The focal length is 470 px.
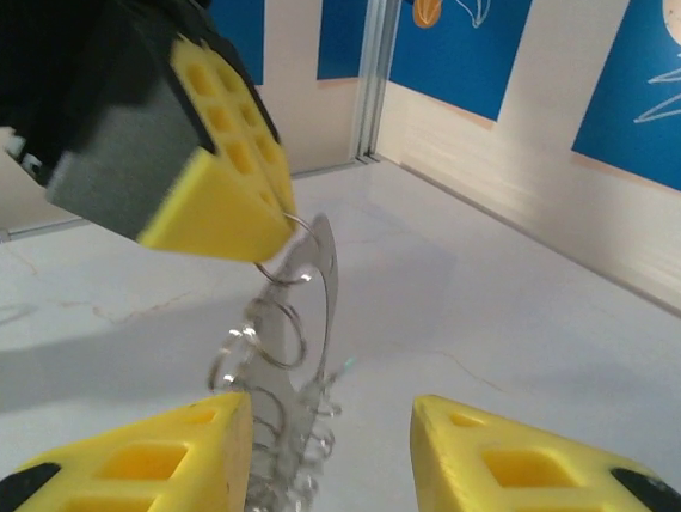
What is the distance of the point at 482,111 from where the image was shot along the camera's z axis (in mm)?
752

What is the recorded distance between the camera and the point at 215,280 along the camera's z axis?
0.530m

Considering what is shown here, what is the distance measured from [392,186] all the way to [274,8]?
33.7 centimetres

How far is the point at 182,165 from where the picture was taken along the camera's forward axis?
0.117 metres

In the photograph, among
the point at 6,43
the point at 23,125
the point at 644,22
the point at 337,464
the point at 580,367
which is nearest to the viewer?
the point at 6,43

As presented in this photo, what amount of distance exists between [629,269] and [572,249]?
7.8 cm

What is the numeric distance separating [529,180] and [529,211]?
0.048 m

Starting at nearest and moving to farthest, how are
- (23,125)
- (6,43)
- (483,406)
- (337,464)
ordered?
(6,43) < (23,125) < (337,464) < (483,406)

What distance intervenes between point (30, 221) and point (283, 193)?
655 millimetres

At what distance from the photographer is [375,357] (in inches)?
18.12

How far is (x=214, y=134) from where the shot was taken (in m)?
0.123

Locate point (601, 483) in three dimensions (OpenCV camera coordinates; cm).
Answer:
(3.4, 3.0, 6.2)

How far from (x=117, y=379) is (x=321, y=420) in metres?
0.179

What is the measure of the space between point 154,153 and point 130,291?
42.2 cm

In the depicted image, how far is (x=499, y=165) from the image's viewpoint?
752 millimetres

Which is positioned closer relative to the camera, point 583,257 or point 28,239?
point 28,239

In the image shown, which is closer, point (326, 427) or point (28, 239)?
point (326, 427)

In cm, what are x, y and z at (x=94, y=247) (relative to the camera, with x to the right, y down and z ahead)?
(-29.7, -1.1, 55.6)

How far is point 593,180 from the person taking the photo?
645 millimetres

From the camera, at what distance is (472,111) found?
765 mm

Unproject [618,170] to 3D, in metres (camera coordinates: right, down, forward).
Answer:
(0.362, -0.112, 0.617)

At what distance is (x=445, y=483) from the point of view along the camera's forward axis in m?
0.072

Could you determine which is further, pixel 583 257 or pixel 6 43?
pixel 583 257
